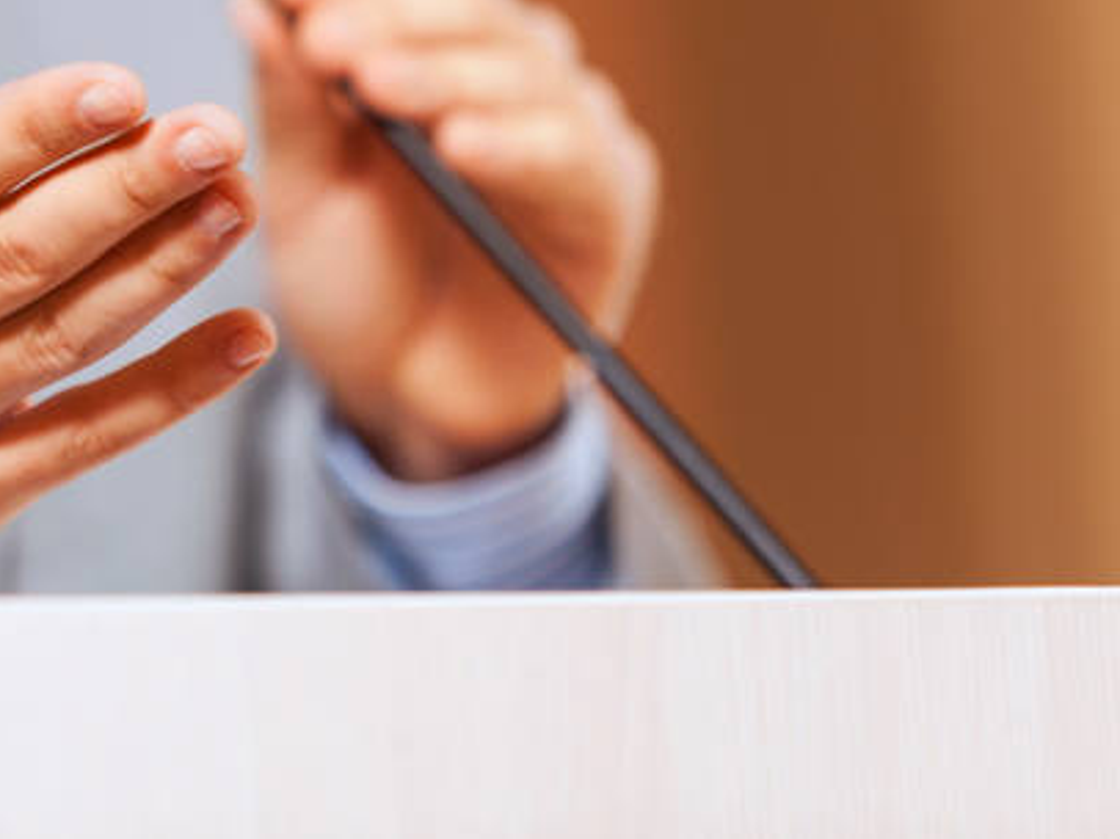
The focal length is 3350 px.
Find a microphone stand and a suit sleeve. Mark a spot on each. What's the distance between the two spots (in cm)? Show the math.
Microphone stand: at (508, 255), depth ≈ 73.6 cm
Suit sleeve: at (456, 520), depth ≈ 96.6 cm
Difference across the image ≈ 7.9 cm
Depth difference = 96.6 - 73.6 = 23.0 cm
Straight-line distance = sqrt(difference across the image^2 + depth difference^2) = sqrt(7.9^2 + 23.0^2) = 24.3 cm
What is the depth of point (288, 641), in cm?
53.4
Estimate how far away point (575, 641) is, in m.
0.541
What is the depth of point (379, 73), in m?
0.827
